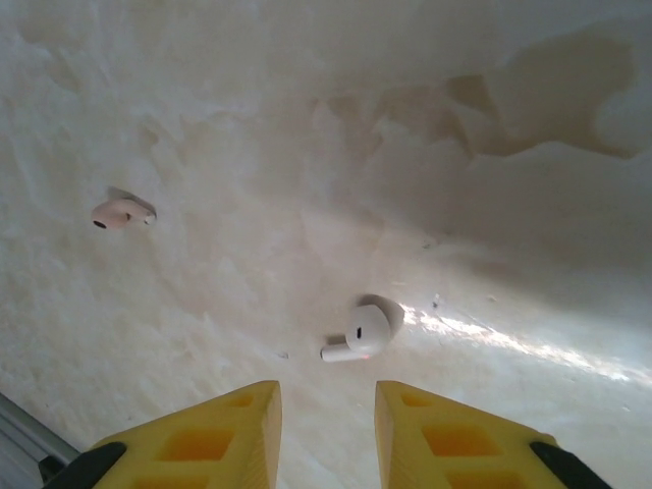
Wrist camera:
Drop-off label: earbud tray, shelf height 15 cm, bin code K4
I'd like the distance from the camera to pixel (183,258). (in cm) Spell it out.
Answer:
Eighteen centimetres.
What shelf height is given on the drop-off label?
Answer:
15 cm
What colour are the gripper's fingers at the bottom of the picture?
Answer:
The gripper's fingers are yellow.
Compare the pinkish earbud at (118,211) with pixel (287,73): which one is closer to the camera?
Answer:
Pixel (287,73).
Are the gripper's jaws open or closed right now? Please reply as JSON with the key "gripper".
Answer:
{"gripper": "open"}
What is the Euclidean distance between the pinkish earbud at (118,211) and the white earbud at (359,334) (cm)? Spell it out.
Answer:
Thirteen centimetres.
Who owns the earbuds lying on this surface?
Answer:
Can't tell from the photo.
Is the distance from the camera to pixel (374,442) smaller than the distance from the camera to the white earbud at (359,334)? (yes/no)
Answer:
No.
